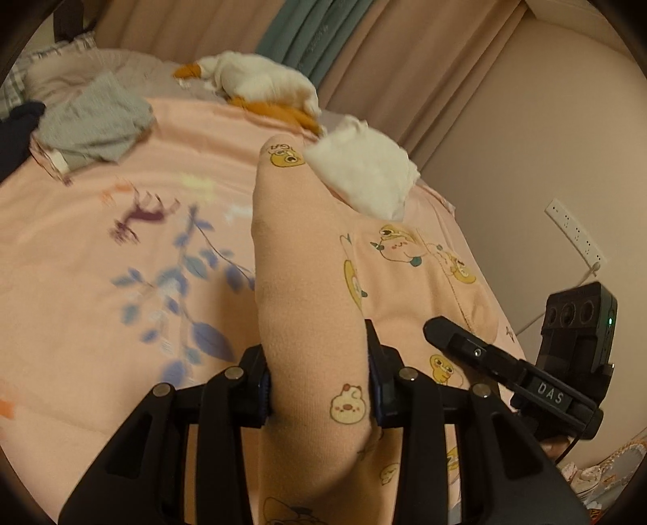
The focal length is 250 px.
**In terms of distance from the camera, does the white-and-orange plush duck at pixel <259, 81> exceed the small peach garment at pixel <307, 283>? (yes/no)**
yes

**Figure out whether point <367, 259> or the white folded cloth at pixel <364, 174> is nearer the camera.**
Point <367, 259>.

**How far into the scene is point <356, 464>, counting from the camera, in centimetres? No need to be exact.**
7 cm from the camera.

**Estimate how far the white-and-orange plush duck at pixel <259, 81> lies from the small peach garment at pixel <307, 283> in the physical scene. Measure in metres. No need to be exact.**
Estimated: 0.75 m.

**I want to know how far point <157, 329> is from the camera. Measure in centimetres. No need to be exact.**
I'd say 20 cm.

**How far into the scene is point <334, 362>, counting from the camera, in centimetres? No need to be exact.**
Around 8 cm.

